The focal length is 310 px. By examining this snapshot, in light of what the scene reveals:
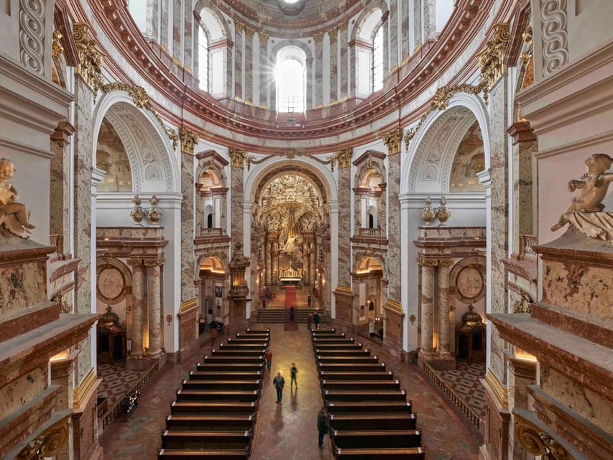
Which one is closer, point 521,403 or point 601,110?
point 601,110

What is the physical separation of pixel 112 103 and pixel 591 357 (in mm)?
12386

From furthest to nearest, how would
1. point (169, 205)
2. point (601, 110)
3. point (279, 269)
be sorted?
point (279, 269) → point (169, 205) → point (601, 110)

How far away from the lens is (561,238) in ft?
11.0

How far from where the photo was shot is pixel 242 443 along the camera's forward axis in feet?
26.9

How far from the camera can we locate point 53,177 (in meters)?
6.62

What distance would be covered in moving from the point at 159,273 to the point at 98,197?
4566mm

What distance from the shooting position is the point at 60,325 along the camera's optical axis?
3205 millimetres

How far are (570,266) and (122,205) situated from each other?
15.5 m

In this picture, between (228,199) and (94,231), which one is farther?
(228,199)

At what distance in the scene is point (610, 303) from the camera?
275 centimetres

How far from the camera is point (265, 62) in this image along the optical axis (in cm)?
1958

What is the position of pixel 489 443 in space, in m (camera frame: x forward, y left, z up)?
(8.05, -4.66, -5.46)

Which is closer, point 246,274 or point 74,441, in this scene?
point 74,441

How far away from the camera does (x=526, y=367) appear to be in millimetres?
6453

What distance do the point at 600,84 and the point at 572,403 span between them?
312 cm

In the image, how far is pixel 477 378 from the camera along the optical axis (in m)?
13.3

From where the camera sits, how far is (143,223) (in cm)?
1380

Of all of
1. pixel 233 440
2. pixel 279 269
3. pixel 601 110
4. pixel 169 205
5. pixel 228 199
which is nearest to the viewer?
pixel 601 110

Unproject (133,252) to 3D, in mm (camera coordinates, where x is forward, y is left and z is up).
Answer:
(13241, 7744, -1010)

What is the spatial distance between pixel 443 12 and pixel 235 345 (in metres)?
17.2

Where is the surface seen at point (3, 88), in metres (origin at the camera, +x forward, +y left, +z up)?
(3.10, 3.24, 1.51)

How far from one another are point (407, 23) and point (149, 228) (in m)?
15.0
